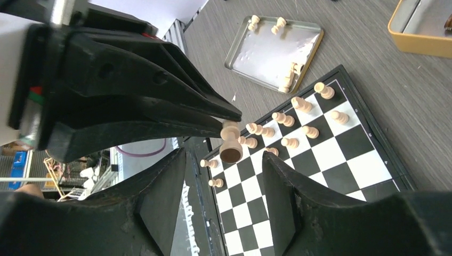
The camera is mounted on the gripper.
**Question:** To reach the board near column 347, row 159, which vertical direction in the picture must the tray near column 263, row 53 travel?
[a] up
[b] down
**Answer:** [b]

**Question:** In this photo, is the board near column 347, row 159 on the left or the right side of the gripper?
[a] right
[b] left
**Answer:** [a]

**Question:** To avoid the tray near column 263, row 53, does the gripper go right or left?
[a] left
[b] right
**Answer:** [a]

**Question:** quick depth q: does the board near column 347, row 159 need to go farther from the cam or closer to the cam to get to the tray near column 263, row 53?
[a] farther
[b] closer
**Answer:** [a]

